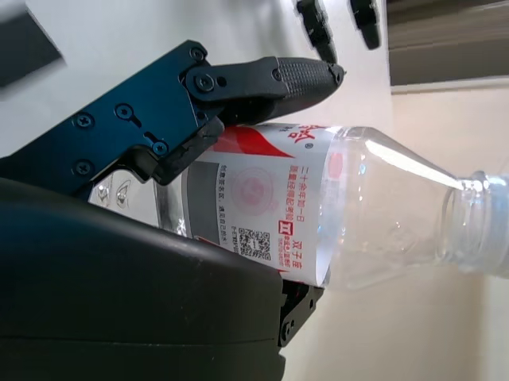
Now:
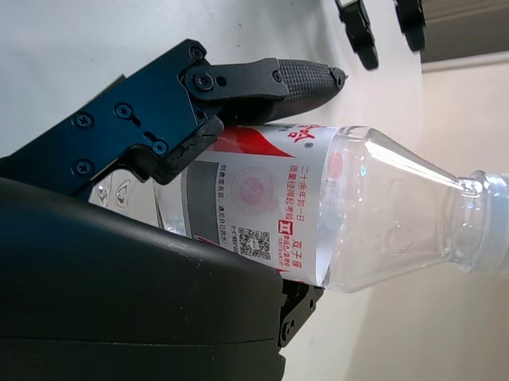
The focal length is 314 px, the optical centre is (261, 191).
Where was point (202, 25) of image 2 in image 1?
out of view
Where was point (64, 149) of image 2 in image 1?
on the gripper
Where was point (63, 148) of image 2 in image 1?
on the gripper
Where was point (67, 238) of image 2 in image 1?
on the gripper
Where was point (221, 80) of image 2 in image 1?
on the gripper
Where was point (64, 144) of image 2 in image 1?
on the gripper
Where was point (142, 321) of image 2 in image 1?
on the gripper
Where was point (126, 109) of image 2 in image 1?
on the gripper
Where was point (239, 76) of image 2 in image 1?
on the gripper
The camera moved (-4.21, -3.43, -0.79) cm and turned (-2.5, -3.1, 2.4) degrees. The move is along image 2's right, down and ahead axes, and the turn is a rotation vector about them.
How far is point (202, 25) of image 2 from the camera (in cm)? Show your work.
Match in image 1: out of view, so can't triangulate
Estimated depth ≈ 21.2 cm
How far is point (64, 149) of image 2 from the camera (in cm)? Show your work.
Match in image 1: it moves with the camera, so can't triangulate
Estimated depth ≈ 6.6 cm
